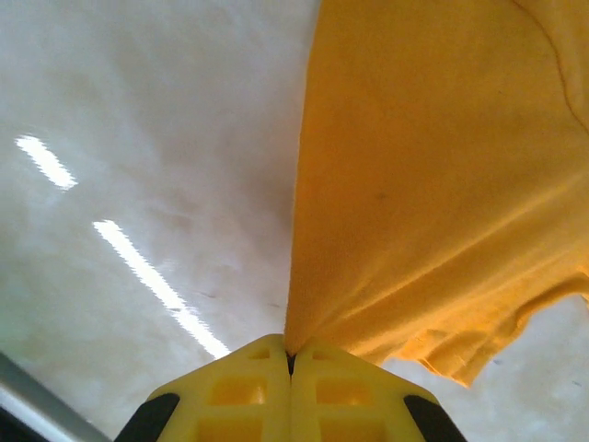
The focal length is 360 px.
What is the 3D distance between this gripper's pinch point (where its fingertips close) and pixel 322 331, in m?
0.058

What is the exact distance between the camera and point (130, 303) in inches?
5.64

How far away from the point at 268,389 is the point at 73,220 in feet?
0.332

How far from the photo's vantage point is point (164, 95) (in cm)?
12.3

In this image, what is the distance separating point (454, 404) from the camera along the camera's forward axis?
0.662 ft

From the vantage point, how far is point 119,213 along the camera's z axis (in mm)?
132

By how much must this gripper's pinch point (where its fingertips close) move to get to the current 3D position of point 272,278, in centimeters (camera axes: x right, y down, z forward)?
(-0.7, -1.1, 5.9)

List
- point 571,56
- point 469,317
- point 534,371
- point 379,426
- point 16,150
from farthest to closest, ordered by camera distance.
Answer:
1. point 534,371
2. point 469,317
3. point 571,56
4. point 16,150
5. point 379,426

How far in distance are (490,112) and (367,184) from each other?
0.058m

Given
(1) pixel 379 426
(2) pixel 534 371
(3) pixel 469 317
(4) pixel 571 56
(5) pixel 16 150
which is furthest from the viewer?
(2) pixel 534 371

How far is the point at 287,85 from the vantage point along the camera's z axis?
130mm

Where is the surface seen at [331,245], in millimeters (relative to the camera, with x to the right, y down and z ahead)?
(18, 9, 148)

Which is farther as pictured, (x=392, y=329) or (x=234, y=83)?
(x=392, y=329)

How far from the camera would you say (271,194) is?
0.465 feet

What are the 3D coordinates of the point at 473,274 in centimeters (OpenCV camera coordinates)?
(8.1, 2.2, 15.8)

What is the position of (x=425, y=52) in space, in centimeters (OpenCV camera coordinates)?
(5.1, -6.4, 13.4)

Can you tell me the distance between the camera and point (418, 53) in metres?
0.133

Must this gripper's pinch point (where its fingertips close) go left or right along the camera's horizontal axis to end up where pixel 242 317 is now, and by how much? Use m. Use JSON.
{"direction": "left", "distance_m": 0.021}

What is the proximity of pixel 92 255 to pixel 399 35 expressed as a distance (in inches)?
5.47

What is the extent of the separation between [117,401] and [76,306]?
49 mm

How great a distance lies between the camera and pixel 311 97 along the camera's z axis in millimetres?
133

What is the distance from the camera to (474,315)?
173 mm

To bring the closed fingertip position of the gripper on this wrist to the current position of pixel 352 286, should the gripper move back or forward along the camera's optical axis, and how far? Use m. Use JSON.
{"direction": "forward", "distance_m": 0.055}

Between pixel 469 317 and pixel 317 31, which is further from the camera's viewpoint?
pixel 469 317

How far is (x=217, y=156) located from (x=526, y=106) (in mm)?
127

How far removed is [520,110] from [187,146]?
13.4cm

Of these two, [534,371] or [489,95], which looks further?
[534,371]
